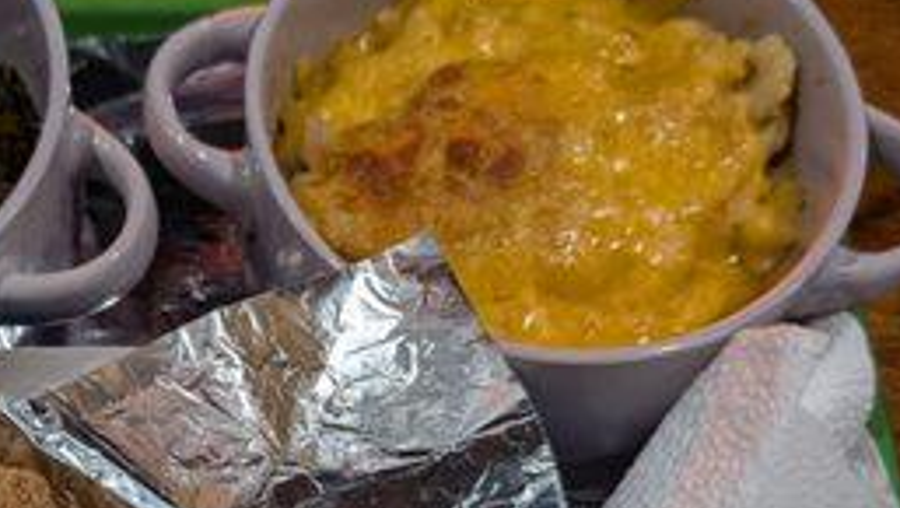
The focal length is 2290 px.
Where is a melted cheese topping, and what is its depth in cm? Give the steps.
Pixel: (555, 152)
Opposite edges: (292, 96), (800, 208)
Size in the image = sqrt((800 - 292)^2 + (208 - 96)^2) = 520 px
Physical size ≈ 11.4 cm
Depth = focal length * physical size / size in the image = 2290 * 11.4 / 520 = 50.2 cm
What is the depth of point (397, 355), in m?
0.485
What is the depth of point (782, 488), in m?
0.480
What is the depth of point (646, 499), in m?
0.491
